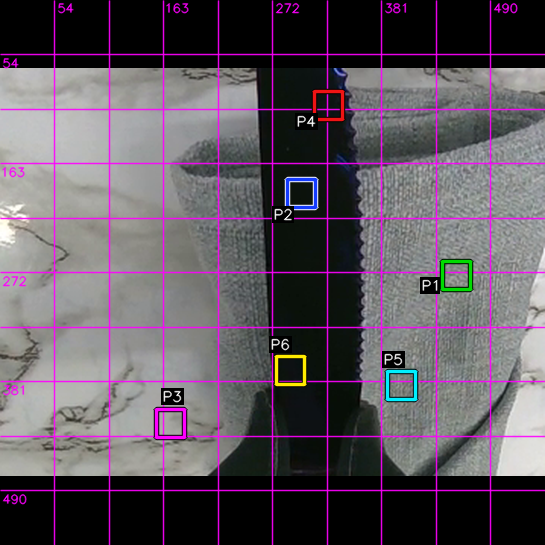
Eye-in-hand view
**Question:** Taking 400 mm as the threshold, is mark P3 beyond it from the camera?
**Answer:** nope

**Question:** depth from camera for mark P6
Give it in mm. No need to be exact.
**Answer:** I'd estimate 117 mm.

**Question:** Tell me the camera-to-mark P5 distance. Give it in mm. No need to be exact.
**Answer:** Mark P5 sits about 157 mm away.

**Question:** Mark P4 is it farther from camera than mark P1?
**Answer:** nope

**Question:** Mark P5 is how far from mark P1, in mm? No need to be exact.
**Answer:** About 35 mm apart.

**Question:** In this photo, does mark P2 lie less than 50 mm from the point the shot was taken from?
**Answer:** nope

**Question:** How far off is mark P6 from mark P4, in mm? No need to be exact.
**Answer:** My estimate is 49 mm.

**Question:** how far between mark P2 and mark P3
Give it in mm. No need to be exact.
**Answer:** Estimated: 97 mm.

